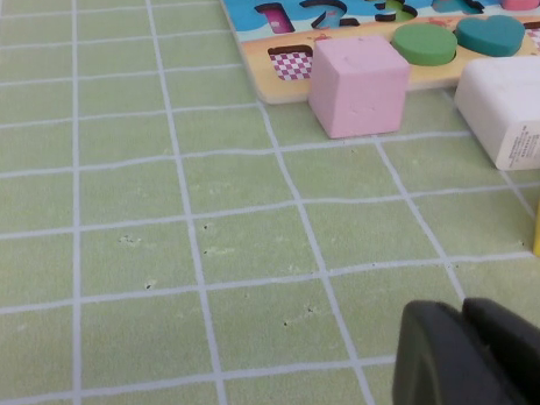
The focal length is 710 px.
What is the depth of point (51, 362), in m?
0.247
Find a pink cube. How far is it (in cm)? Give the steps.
Pixel: (359, 72)
Endpoints: (355, 37), (363, 135)
Apparent size = sqrt((363 - 355)**2 + (135 - 37)**2) = 98 px
Real size ~ 4.8 cm
Depth = focal length * real size / apparent size = 710 * 4.8 / 98 = 34.8 cm
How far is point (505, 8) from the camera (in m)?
0.436
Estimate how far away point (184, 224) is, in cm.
30.1
